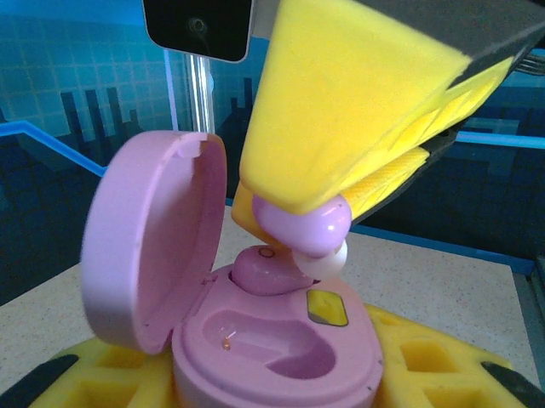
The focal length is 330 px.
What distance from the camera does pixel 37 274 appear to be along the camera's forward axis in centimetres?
54.5

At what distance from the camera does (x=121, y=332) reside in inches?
1.90

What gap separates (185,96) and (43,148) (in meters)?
0.338

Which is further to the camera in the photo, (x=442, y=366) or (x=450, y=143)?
(x=450, y=143)

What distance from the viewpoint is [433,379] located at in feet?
0.179

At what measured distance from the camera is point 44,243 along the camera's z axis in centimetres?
54.7

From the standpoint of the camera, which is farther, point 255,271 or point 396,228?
point 396,228

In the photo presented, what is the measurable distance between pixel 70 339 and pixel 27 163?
0.276 meters

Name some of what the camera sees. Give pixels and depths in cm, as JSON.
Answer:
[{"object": "lilac earbud", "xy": [306, 223], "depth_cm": 6.2}, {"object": "pink charging case", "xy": [281, 361], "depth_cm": 6.0}]

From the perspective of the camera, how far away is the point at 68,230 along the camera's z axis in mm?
581

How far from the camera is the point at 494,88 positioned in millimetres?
82

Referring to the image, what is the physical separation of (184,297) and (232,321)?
13 mm

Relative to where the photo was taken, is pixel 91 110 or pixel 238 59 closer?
pixel 238 59

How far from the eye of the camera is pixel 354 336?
6.1cm

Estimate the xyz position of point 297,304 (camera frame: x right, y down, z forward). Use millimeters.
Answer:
(5, 22, 70)

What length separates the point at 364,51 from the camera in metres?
0.053

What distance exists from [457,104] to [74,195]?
0.641 metres

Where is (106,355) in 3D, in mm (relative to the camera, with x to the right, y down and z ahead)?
(-31, 29, 62)
